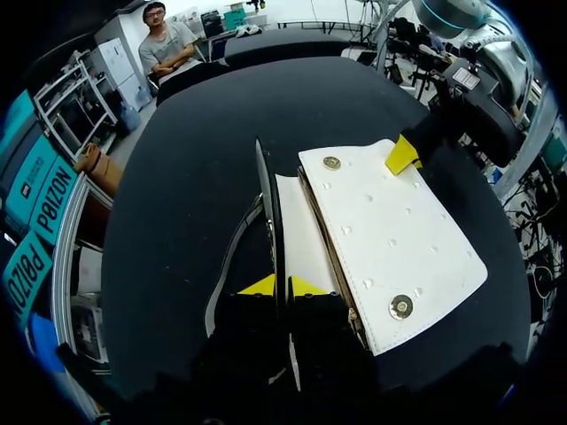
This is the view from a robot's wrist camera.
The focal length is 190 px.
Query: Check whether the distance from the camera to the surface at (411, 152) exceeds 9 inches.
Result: Nope
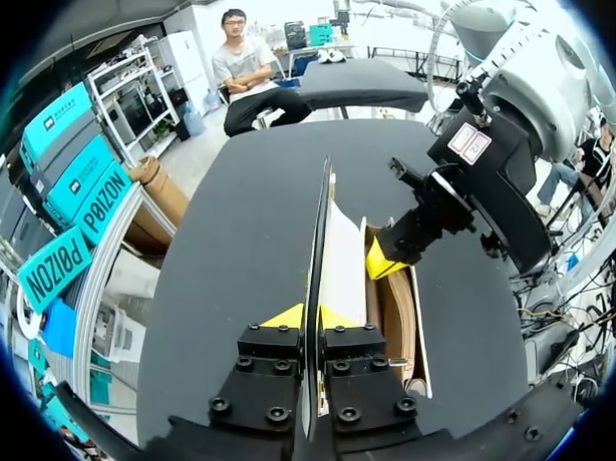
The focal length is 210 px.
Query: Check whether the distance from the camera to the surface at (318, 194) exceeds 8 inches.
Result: Yep
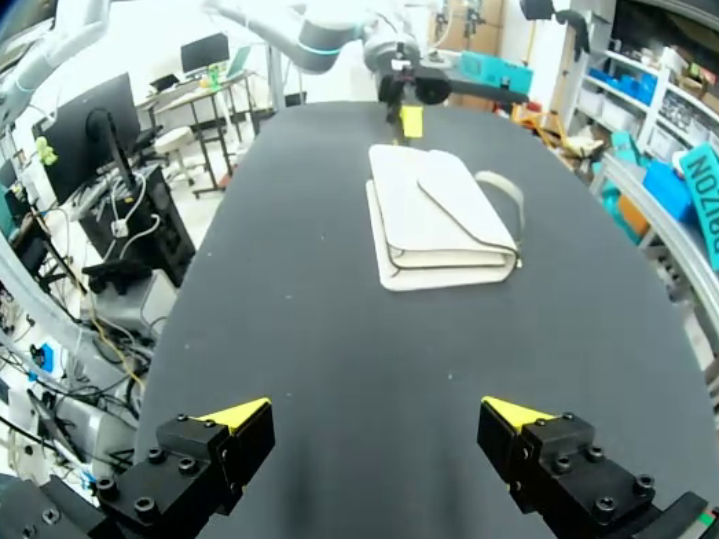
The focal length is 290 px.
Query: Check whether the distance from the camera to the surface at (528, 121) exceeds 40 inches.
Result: Yep
